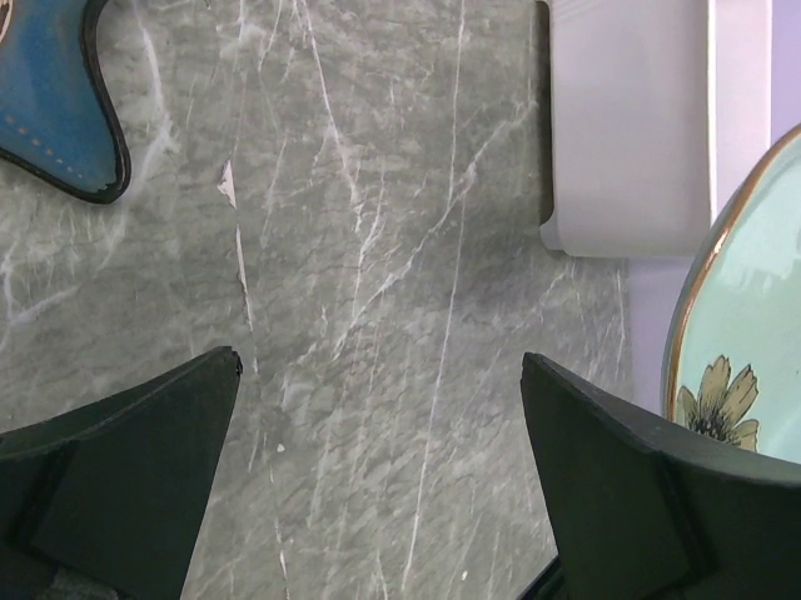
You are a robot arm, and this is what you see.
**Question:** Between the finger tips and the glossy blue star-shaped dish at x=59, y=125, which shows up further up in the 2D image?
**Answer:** the glossy blue star-shaped dish at x=59, y=125

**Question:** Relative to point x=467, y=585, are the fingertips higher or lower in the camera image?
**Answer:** higher

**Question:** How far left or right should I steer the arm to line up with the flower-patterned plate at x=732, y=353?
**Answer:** right: 6.5 inches

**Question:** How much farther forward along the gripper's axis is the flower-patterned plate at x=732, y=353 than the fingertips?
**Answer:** 2.0 inches

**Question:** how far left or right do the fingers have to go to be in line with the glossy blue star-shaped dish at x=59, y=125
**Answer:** left: 5.4 inches

